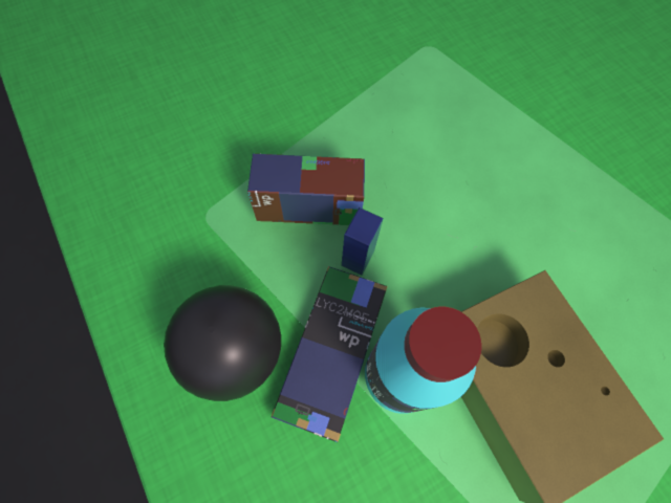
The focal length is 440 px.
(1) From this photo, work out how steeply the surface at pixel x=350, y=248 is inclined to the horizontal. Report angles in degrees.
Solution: 90
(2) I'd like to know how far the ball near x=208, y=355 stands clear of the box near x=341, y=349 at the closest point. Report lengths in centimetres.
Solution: 1
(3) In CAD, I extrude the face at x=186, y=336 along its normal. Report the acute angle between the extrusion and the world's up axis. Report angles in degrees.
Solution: 24
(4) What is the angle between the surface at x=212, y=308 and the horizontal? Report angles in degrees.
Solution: 22
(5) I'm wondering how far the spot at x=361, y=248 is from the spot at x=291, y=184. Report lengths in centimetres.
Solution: 6
